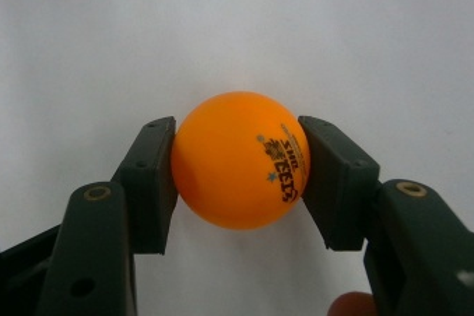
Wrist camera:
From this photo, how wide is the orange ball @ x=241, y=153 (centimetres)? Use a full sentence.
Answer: Side to side, the width of the orange ball @ x=241, y=153 is about 3.9cm.
